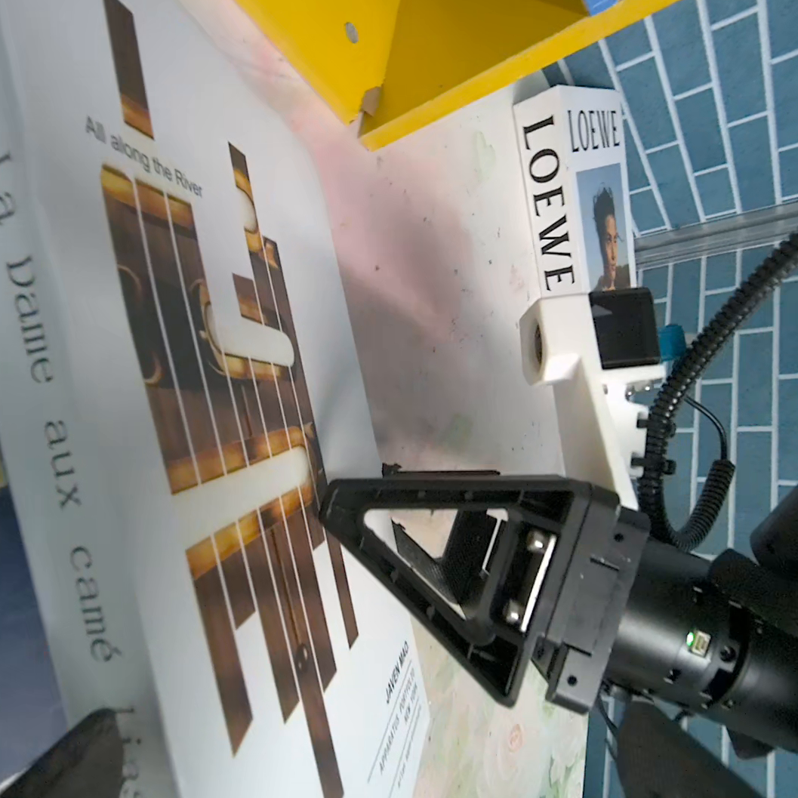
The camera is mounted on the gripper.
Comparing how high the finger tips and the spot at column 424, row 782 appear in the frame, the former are higher.
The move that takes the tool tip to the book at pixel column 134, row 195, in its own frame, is 0.050 metres left, 0.082 metres up and 0.060 metres forward.
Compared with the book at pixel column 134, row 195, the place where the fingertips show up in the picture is lower.
